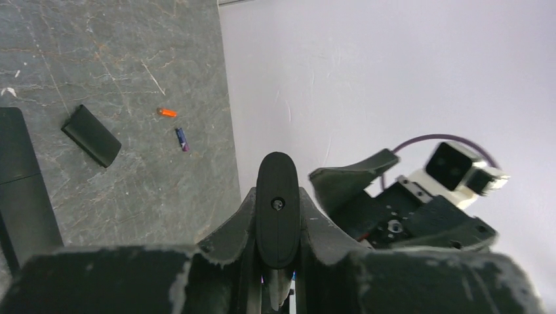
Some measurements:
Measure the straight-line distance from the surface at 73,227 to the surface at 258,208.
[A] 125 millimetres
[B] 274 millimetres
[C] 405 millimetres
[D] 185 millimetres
[B] 274 millimetres
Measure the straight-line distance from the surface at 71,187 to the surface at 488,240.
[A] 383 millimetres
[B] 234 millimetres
[A] 383 millimetres
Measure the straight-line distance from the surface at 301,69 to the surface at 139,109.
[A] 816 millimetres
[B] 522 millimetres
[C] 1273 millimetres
[B] 522 millimetres
